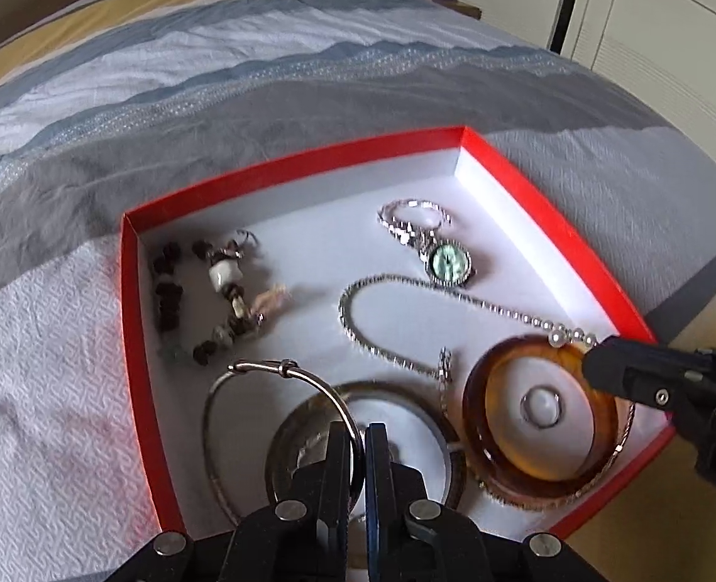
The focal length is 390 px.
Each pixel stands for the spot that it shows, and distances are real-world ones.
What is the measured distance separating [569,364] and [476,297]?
5.8cm

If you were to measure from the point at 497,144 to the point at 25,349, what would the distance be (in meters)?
0.34

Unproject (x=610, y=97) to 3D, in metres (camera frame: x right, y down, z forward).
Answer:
(0.372, -0.302, 0.434)

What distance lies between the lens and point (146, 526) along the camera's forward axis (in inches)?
4.41

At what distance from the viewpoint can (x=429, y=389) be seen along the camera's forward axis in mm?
159

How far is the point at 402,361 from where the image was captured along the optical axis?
6.53 inches

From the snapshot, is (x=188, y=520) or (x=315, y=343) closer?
(x=188, y=520)

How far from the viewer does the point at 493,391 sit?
0.16 meters

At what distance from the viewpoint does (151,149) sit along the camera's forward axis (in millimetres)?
261

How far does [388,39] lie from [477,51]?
13.0cm

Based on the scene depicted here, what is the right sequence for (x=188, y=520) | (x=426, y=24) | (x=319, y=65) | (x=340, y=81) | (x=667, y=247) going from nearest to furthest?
(x=188, y=520)
(x=667, y=247)
(x=340, y=81)
(x=319, y=65)
(x=426, y=24)

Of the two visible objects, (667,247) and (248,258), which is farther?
(667,247)

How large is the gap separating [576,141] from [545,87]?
0.14 m

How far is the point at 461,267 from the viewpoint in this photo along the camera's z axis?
0.19m

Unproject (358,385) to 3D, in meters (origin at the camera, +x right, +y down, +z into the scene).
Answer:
(0.000, 0.038, 0.154)

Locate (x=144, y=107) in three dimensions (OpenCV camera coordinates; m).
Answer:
(-0.212, -0.191, 0.317)

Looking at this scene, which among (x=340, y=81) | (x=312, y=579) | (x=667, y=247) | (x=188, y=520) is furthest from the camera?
(x=340, y=81)

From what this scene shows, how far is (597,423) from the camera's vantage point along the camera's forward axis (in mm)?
148

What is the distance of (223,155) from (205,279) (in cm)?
11.1

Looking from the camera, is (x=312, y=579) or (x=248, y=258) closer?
(x=312, y=579)

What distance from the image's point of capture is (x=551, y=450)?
14.4cm

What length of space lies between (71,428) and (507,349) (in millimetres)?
202

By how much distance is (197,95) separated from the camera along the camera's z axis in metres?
0.33
